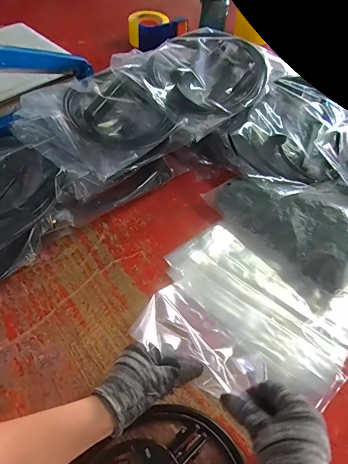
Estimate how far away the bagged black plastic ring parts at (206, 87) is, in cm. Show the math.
Opposite edges: (118, 54), (206, 134)
Real size ≈ 24.3 cm
Size in pixels = sqrt((206 - 118)^2 + (134 - 54)^2) = 119 px
Focal length ≈ 330 px
Depth = focal length * real size / size in pixels = 330 * 24.3 / 119 = 67.4 cm
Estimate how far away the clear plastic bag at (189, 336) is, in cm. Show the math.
Opposite edges: (152, 295), (263, 381)
Real size ≈ 17.5 cm
Size in pixels = sqrt((263 - 152)^2 + (381 - 295)^2) = 140 px
Depth = focal length * real size / size in pixels = 330 * 17.5 / 140 = 41.2 cm
